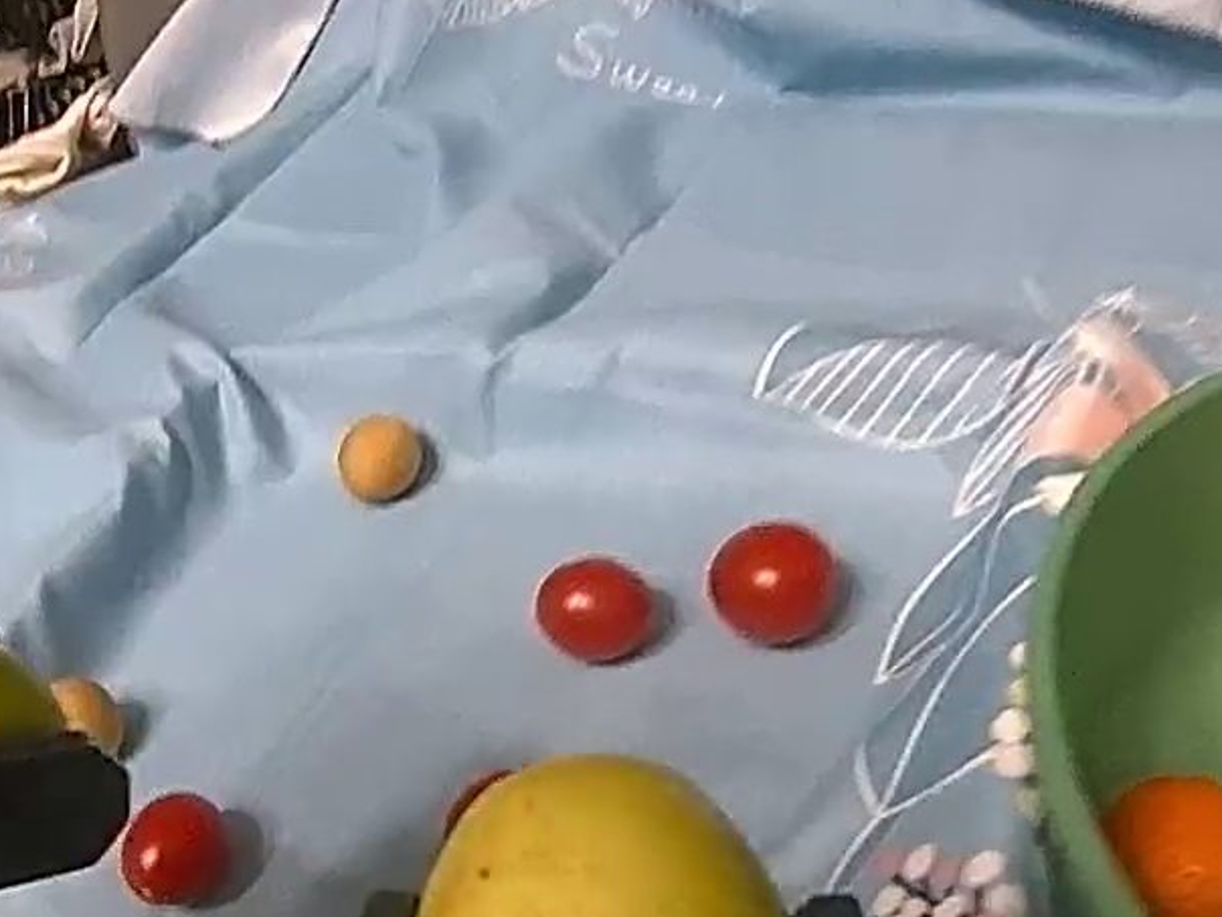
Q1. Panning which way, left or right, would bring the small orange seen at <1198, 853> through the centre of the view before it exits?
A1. Right

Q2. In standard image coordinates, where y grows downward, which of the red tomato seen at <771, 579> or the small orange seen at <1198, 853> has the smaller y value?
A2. The red tomato

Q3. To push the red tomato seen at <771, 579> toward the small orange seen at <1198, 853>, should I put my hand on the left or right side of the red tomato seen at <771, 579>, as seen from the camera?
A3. Left

